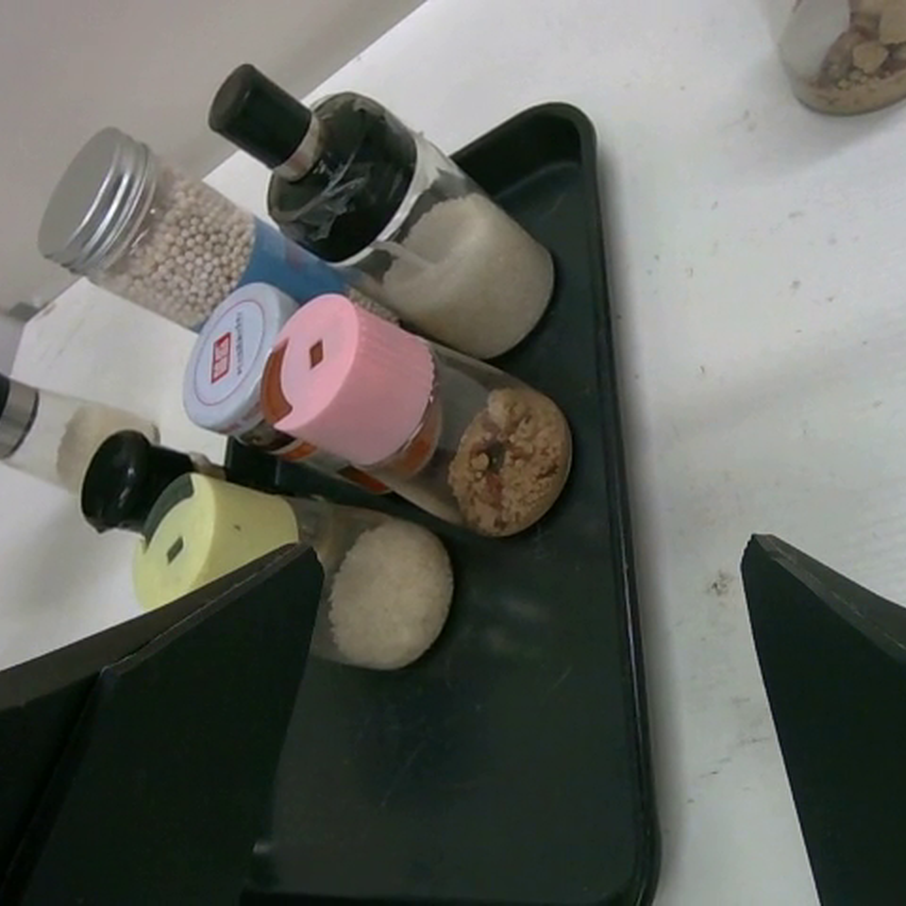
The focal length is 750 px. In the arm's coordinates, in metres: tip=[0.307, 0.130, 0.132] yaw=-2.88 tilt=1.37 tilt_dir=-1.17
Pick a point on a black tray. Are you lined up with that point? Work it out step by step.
Black tray: at (478, 774)
Where the gripper would land if lowered vertically: (750, 648)
Gap right in the picture ≈ -0.109 m
Gap up in the picture ≈ -0.032 m
Picture right, in the arm's axes = (cos(yaw), sin(yaw)) = (cos(-2.88), sin(-2.88)) = (-0.966, -0.259)
Picture up, in the arm's axes = (-sin(yaw), cos(yaw)) = (0.259, -0.966)
Move = gap right * picture right + gap up * picture up = -0.109 * (-0.966, -0.259) + (-0.032) * (0.259, -0.966) = (0.097, 0.059) m
New position = tip + move = (0.307, 0.130) + (0.097, 0.059) = (0.404, 0.189) m
Length of the move = sqrt(0.097^2 + 0.059^2) = 0.114 m
Lined up (within 0.02 m)? 0.114 >= 0.02, so no
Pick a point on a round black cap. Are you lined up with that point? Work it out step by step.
Round black cap: at (129, 472)
Where the gripper would land if lowered vertically: (750, 648)
Gap right in the picture ≈ -0.193 m
Gap up in the picture ≈ 0.073 m
Picture right, in the arm's axes = (cos(yaw), sin(yaw)) = (cos(-2.88), sin(-2.88)) = (-0.966, -0.259)
Picture up, in the arm's axes = (-sin(yaw), cos(yaw)) = (0.259, -0.966)
Move = gap right * picture right + gap up * picture up = -0.193 * (-0.966, -0.259) + 0.073 * (0.259, -0.966) = (0.205, -0.021) m
New position = tip + move = (0.307, 0.130) + (0.205, -0.021) = (0.512, 0.109) m
Length of the move = sqrt(0.205^2 + (-0.021)^2) = 0.206 m
Lined up (within 0.02 m)? 0.206 >= 0.02, so no
